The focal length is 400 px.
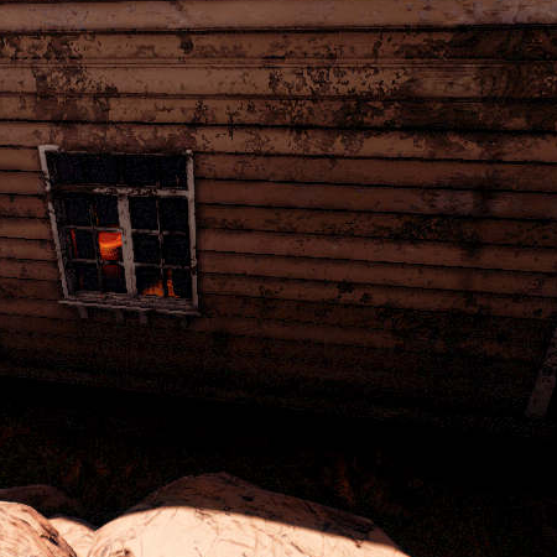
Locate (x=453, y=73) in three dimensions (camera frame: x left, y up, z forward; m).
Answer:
(-1.25, 1.46, 3.02)

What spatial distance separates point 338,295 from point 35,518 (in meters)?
2.94

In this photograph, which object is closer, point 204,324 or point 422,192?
point 422,192

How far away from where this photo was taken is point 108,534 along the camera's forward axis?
2.75m

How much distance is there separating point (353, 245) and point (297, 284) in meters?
0.61

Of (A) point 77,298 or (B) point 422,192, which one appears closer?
(B) point 422,192

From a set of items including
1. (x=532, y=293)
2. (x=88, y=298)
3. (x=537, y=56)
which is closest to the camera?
(x=537, y=56)

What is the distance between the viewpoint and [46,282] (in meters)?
3.95

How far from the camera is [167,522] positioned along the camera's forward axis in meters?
2.72

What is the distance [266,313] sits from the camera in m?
3.80

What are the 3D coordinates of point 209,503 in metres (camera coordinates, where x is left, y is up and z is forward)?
(0.54, -1.75, 2.96)

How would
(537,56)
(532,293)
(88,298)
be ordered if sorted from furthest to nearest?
(88,298), (532,293), (537,56)

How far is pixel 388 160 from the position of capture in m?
3.27

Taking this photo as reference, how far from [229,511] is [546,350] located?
3.05 m

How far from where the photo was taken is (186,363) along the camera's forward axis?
408cm

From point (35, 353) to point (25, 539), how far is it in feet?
9.07

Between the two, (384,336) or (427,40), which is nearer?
(427,40)

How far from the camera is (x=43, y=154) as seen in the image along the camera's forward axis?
3.47m

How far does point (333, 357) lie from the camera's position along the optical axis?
389cm

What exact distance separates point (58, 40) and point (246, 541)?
407cm

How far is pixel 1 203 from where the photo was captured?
3.70m

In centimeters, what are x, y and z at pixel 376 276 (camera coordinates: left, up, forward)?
(-86, 0, 358)

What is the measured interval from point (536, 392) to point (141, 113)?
4.32 m
